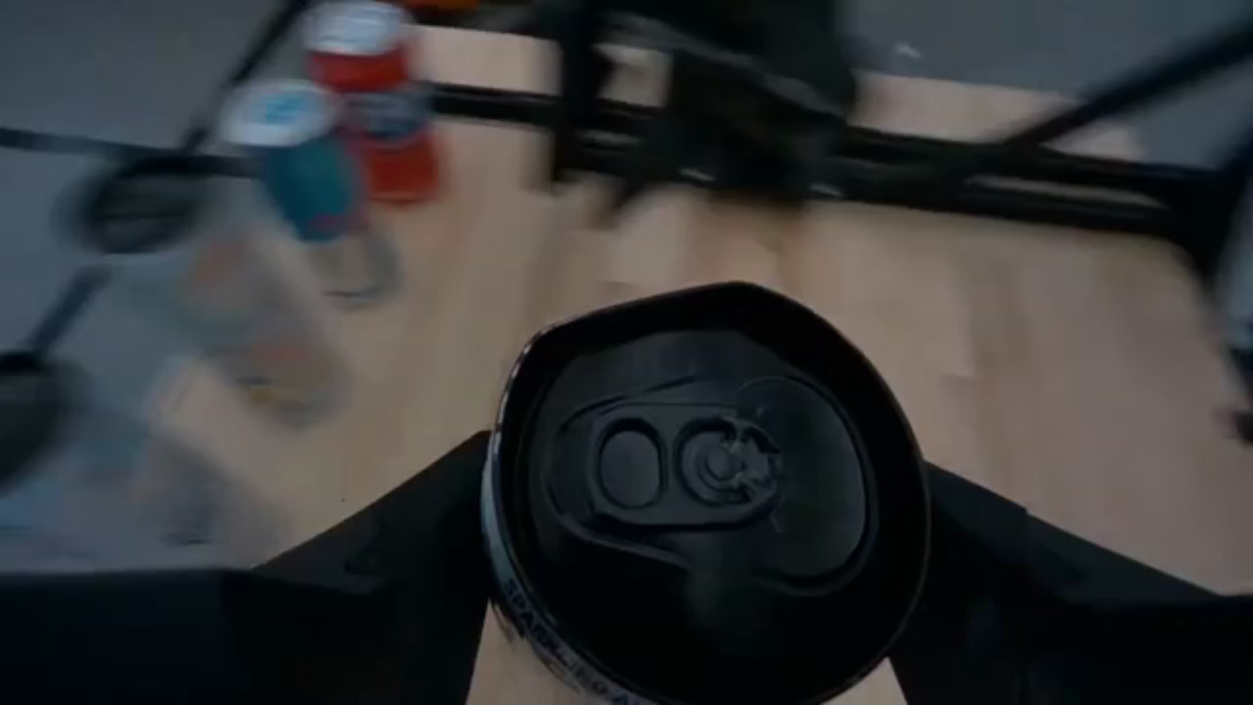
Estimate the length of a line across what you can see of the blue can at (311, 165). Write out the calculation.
Physical size ≈ 14.1 cm
Endpoints: (257, 83), (391, 288)
Size in pixels = √((391 - 257)² + (288 - 83)²) = 245 px
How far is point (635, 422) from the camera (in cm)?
8.8
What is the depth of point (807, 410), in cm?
9.2
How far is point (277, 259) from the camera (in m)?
0.436
